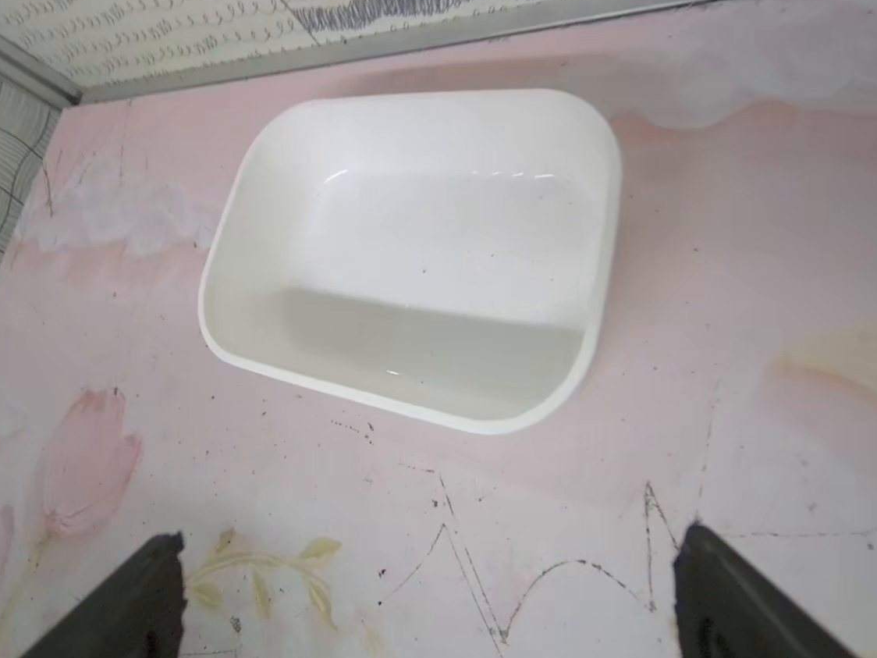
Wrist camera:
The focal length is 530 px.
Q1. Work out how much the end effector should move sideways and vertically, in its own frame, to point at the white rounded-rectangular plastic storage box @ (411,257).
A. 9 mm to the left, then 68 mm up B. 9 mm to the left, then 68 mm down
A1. B.

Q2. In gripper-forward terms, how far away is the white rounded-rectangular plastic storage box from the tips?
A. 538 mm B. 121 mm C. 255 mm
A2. C.

